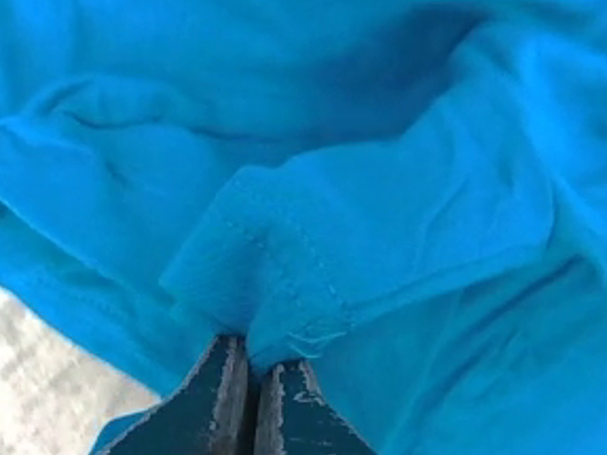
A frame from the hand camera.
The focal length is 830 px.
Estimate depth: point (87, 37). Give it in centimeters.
around 21.3 cm
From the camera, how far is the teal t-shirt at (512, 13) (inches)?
around 8.9 in
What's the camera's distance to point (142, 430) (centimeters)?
around 9.4 cm
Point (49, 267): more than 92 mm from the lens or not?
yes
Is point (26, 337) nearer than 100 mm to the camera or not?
no
